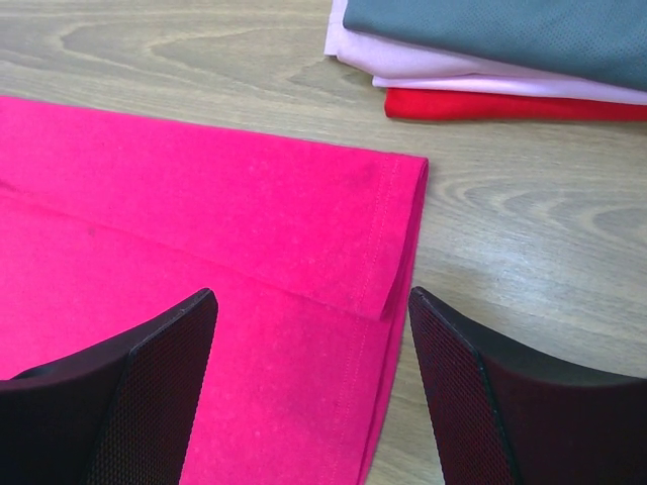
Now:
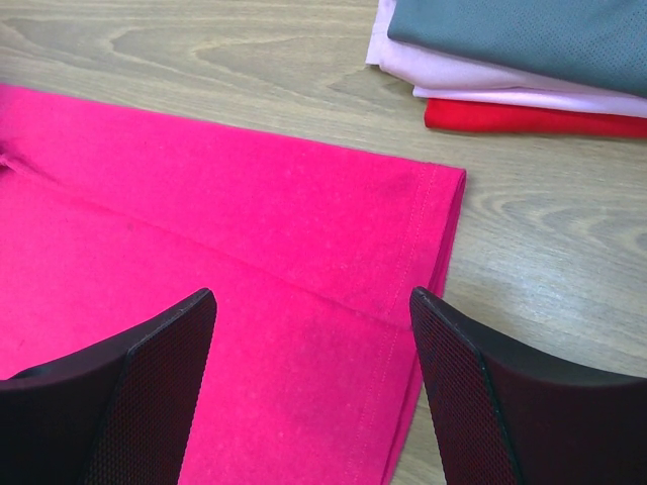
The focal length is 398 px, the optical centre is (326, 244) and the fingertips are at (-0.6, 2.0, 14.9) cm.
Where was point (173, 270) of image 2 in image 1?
[139, 274]
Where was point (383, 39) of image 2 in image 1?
[339, 30]
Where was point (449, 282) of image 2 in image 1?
[416, 271]
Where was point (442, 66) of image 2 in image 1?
[398, 54]
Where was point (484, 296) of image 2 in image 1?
[451, 283]
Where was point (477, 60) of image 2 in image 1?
[433, 47]
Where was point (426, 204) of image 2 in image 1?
[390, 194]
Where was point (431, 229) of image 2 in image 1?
[396, 219]
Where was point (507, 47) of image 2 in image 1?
[461, 34]
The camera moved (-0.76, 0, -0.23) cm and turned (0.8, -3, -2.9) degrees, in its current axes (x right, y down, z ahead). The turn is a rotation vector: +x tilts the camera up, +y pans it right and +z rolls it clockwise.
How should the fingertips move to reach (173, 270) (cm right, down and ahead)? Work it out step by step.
In image 1: (139, 274)
Lens distortion: small
With the camera's turn undone = (139, 274) rotated by (-0.8, 3, 2.9) degrees = (162, 270)
Parallax in x = 162 - 173 = -11 px
Pixels from centre = 162 - 326 = -164 px
Depth = (focal length * move right - pixels from centre * move ahead) / parallax = (398 * (-0.76) - (-164) * (-0.23)) / (-11) = (-302.48 - 37.72) / (-11) = -340.2 / (-11) = 30.9 cm
Right of the camera = (x - centre x) * depth / focal length = (173 - 326) * 30.9 / 398 = -11.9 cm
Down from the camera = (y - centre y) * depth / focal length = (270 - 244) * 30.9 / 398 = 2.0 cm
Offset = (right, down, depth) - fingertips = (-11.9, 2.0, 30.9) - (-0.6, 2.0, 14.9) = (-11.3, 0.0, 16.0) cm
If I closed now, would that point be between the fingertips? no
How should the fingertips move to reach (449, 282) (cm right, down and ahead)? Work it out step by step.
In image 1: (416, 271)
Lens distortion: small
With the camera's turn undone = (416, 271) rotated by (-0.8, 3, 2.9) degrees = (437, 282)
Parallax in x = 437 - 449 = -12 px
Pixels from centre = 437 - 326 = 111 px
Depth = (focal length * move right - pixels from centre * move ahead) / parallax = (398 * (-0.76) - 111 * (-0.23)) / (-12) = (-302.48 - (-25.53)) / (-12) = -276.95 / (-12) = 23.1 cm
Right of the camera = (x - centre x) * depth / focal length = (449 - 326) * 23.1 / 398 = 7.1 cm
Down from the camera = (y - centre y) * depth / focal length = (282 - 244) * 23.1 / 398 = 2.2 cm
Offset = (right, down, depth) - fingertips = (7.1, 2.2, 23.1) - (-0.6, 2.0, 14.9) = (7.7, 0.2, 8.2) cm
If I closed now, would that point be between the fingertips? no
